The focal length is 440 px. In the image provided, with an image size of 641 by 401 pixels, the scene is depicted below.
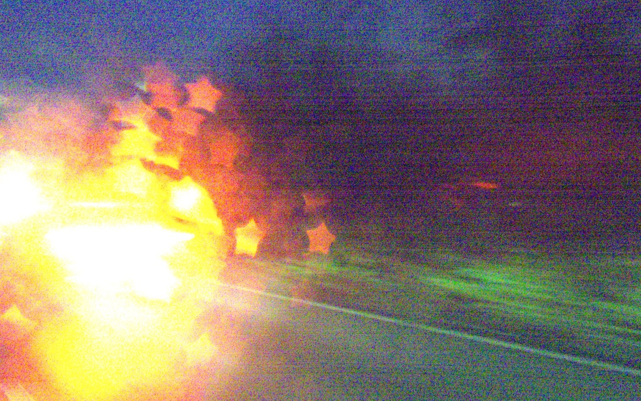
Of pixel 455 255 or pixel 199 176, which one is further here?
pixel 199 176

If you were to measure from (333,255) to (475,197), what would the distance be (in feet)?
12.6

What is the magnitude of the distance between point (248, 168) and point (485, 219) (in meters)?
8.85

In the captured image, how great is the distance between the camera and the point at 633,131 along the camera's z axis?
855 centimetres

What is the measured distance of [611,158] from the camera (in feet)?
31.1

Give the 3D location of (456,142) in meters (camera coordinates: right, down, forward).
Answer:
(3.68, -1.52, 11.62)

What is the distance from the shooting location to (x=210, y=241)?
601 cm

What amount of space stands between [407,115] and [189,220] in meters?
7.97

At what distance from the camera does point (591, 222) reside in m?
8.27

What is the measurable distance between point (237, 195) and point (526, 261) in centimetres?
1162

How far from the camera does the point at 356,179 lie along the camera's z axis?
14.9 meters

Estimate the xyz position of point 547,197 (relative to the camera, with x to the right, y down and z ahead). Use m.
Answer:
(5.01, -0.06, 9.42)

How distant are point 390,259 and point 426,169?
3671 mm

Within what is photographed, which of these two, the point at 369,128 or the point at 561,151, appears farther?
the point at 369,128

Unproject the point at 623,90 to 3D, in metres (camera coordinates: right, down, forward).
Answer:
(6.14, -2.15, 8.56)

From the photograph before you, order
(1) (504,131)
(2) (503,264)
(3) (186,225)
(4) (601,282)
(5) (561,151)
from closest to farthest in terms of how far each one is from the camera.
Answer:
(3) (186,225)
(4) (601,282)
(2) (503,264)
(5) (561,151)
(1) (504,131)

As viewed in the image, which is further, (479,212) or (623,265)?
(479,212)

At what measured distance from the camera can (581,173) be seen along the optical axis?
9241 mm

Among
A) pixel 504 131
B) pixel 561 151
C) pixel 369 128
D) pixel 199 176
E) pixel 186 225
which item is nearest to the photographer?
pixel 186 225

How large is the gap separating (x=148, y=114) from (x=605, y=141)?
26.1 m

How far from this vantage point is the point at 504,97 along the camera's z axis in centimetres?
1033

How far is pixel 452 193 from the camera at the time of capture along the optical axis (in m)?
11.2

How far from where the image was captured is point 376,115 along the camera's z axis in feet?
47.5
